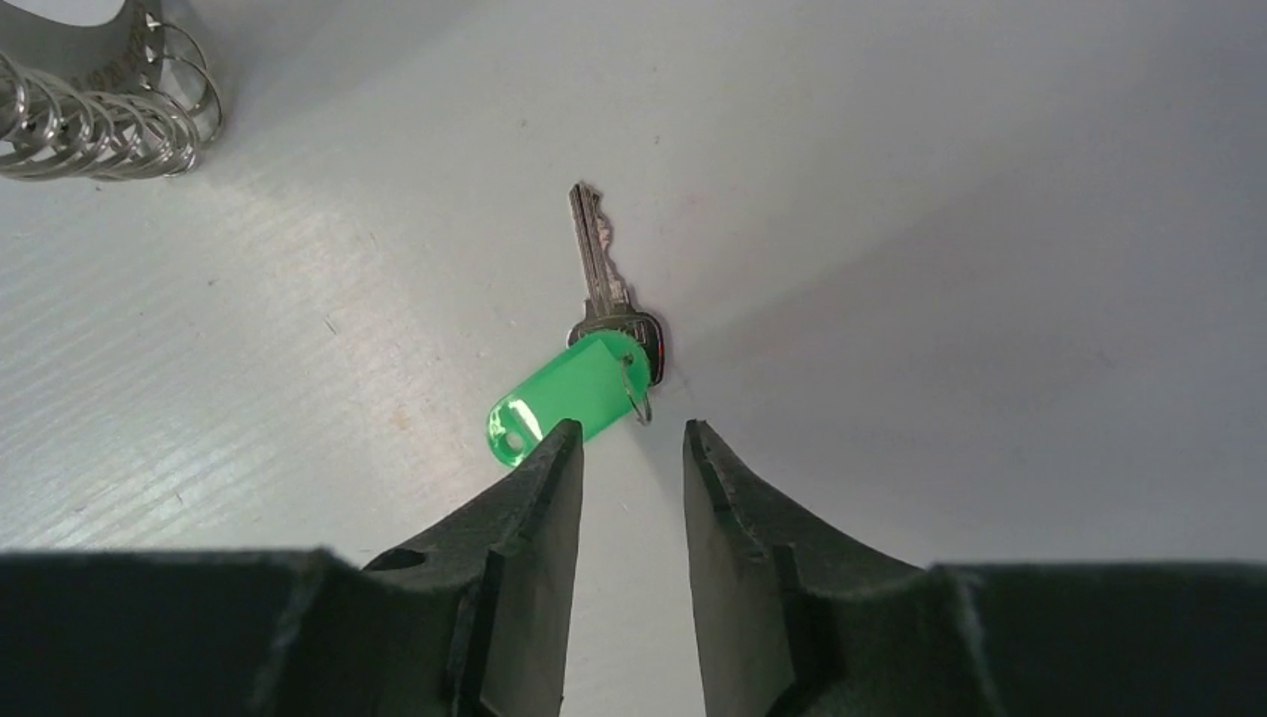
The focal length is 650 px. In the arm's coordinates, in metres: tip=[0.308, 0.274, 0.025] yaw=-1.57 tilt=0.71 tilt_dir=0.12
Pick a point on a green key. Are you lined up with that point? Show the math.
Green key: pixel (587, 387)
Where the gripper would land if it went straight down: (638, 411)
Offset right in the image ≈ -0.013 m
Offset up in the image ≈ 0.007 m
Image right, in the arm's axes = (cos(yaw), sin(yaw)) = (cos(-1.57), sin(-1.57)) = (0.001, -1.000)
Image up, in the arm's axes = (-sin(yaw), cos(yaw)) = (1.000, 0.001)
Move = offset right * image right + offset up * image up = -0.013 * (0.001, -1.000) + 0.007 * (1.000, 0.001) = (0.007, 0.013) m
Target = tip + move = (0.308, 0.274) + (0.007, 0.013) = (0.315, 0.287) m
Length of the move = sqrt(0.007^2 + 0.013^2) = 0.015 m
Lined up (within 0.02 m)? 0.015 < 0.02, so yes
